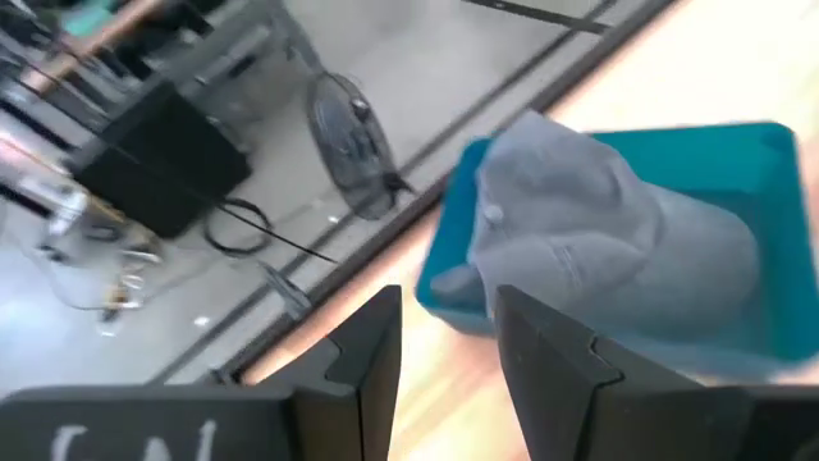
what's the side-to-side gap from the fingers to the blue bin seen at (726, 164)
No need to be exact. Say it as you would aloud.
Twenty-five centimetres to the right.

Measured only along the gripper's pointing direction, how far away from the fingertips is the blue bin seen at (726, 164)? No need to be exact. Say it as you would aloud.
Twenty-four centimetres.

